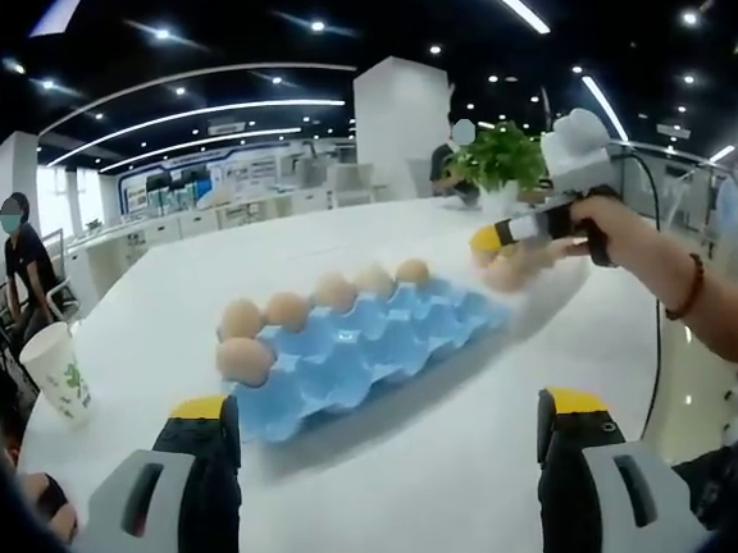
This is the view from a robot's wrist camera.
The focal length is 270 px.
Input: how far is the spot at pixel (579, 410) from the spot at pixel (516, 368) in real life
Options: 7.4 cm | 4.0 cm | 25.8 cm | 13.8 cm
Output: 13.8 cm
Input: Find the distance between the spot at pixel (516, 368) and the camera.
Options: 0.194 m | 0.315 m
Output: 0.194 m
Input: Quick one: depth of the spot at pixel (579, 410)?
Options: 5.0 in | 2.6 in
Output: 2.6 in
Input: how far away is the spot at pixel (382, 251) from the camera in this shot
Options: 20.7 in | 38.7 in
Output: 20.7 in
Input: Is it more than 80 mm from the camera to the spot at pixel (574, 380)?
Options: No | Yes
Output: Yes
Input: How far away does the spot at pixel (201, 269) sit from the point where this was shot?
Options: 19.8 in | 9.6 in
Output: 19.8 in
